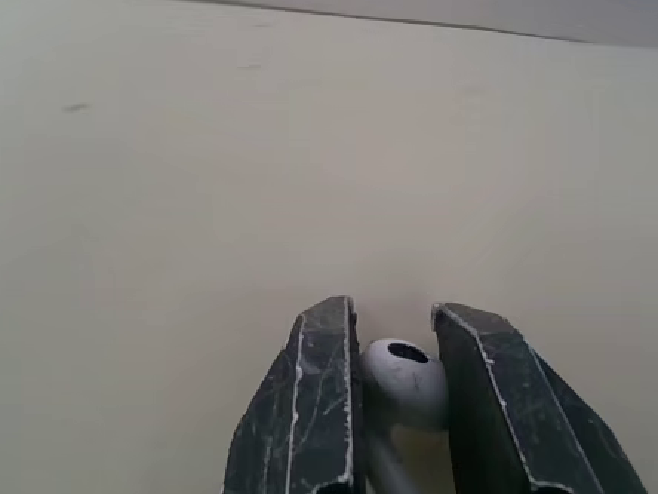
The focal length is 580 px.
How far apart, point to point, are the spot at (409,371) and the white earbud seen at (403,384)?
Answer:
2 millimetres.
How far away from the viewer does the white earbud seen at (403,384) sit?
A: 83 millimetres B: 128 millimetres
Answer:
A
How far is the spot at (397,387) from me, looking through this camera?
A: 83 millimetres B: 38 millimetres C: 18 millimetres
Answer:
A
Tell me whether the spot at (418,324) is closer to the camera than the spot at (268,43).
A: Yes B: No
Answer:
A
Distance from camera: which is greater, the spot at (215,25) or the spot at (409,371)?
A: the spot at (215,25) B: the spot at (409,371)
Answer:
A
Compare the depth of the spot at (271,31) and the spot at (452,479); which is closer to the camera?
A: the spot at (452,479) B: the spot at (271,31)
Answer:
A
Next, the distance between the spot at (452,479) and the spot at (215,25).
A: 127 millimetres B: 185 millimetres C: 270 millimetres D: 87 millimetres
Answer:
A
